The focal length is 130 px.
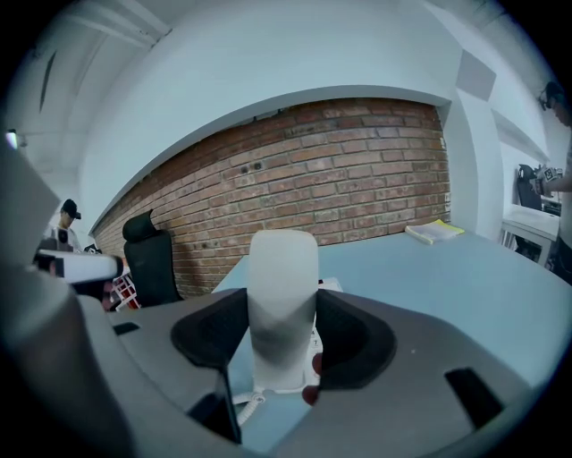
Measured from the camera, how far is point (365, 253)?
1.650 feet

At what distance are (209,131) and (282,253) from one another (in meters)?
0.735

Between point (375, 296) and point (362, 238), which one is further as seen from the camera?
point (362, 238)

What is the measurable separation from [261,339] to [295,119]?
739 millimetres

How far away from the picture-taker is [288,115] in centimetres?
53.4

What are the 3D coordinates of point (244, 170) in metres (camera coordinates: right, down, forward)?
(-0.198, -0.274, 0.632)

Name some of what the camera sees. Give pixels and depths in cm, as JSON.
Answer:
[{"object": "handset", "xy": [282, 268], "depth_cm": 9.1}]

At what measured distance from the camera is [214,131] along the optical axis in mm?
541

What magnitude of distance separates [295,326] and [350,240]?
0.637 metres

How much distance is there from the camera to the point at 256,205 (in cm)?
66.6

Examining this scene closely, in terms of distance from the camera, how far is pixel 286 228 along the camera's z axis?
26.38 inches

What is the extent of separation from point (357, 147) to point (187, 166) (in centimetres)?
93.4

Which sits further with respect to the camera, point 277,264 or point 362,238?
point 362,238

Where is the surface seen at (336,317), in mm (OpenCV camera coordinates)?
(30, 53, 67)

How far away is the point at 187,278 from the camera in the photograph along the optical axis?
0.903 metres

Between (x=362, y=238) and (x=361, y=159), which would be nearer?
(x=361, y=159)

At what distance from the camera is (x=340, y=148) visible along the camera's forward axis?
0.538m

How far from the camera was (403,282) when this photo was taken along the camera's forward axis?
0.986 feet
